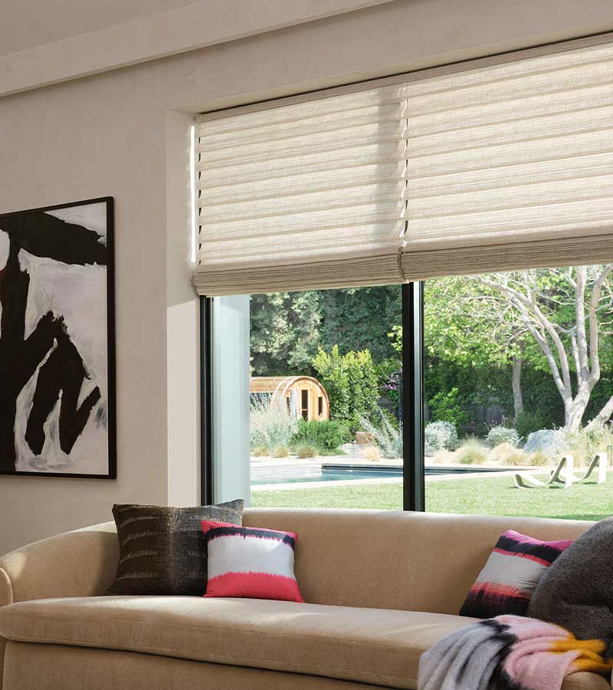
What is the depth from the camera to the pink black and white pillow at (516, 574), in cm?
309.4
